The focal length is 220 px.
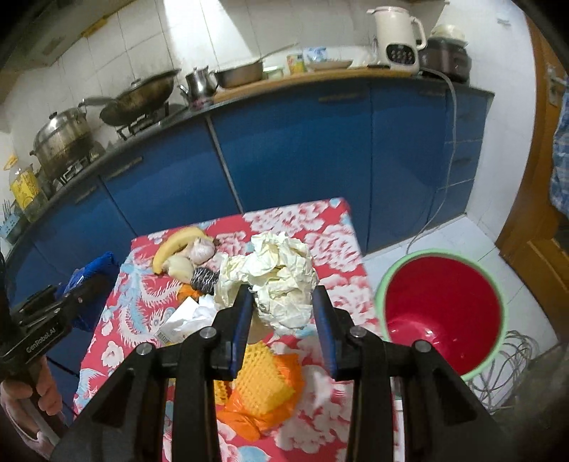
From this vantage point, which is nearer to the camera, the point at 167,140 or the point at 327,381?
the point at 327,381

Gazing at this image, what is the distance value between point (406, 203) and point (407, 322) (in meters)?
0.55

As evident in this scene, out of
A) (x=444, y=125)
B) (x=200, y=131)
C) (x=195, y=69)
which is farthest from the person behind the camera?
(x=195, y=69)

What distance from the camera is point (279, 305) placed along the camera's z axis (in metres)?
0.10

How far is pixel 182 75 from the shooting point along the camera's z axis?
0.71 m

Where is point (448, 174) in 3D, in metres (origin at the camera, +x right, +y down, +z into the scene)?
(0.747, -0.275, 0.752)

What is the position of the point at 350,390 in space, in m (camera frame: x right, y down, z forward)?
(0.078, 0.181, 0.199)

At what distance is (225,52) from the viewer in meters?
0.69

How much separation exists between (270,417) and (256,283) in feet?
0.56

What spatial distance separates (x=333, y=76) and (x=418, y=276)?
1.691 feet

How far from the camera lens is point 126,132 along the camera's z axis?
0.62m

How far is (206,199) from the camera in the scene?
62.1cm

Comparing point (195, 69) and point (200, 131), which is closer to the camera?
point (200, 131)

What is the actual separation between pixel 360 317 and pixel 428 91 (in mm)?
762

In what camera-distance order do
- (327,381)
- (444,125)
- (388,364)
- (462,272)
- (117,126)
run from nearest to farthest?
(388,364) → (327,381) → (462,272) → (117,126) → (444,125)

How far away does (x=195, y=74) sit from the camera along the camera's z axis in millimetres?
649

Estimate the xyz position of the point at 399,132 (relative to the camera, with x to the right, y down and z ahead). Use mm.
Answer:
(391, -347, 599)

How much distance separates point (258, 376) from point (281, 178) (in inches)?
21.31

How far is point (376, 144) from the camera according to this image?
2.023 feet

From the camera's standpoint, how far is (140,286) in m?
0.39

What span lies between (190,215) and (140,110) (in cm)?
41.5

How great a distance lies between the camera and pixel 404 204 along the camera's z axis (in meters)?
0.82

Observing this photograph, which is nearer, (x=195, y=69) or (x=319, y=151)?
(x=319, y=151)
